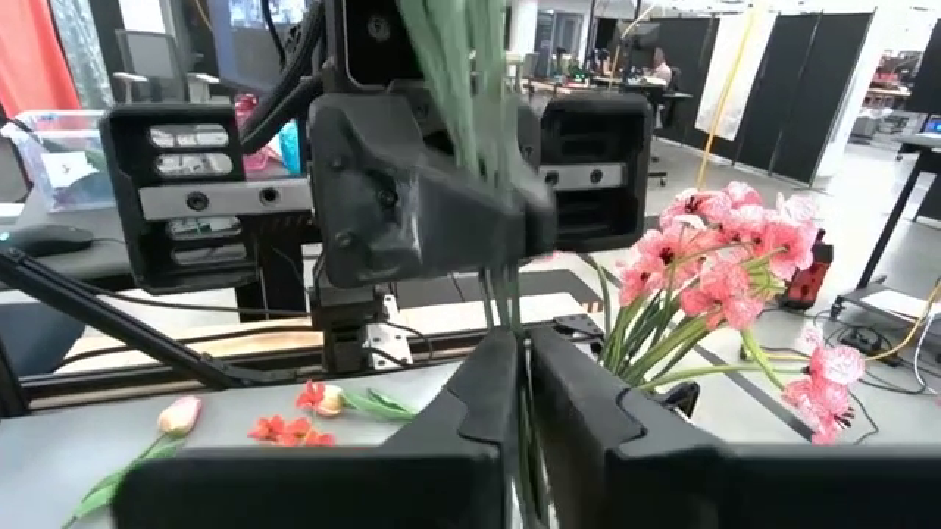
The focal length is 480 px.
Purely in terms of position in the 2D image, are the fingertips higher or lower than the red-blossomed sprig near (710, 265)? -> lower
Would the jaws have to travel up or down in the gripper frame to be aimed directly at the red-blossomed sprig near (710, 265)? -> down
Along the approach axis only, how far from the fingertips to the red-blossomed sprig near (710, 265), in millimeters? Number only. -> 123
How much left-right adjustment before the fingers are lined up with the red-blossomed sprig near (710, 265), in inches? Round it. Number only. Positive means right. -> 4
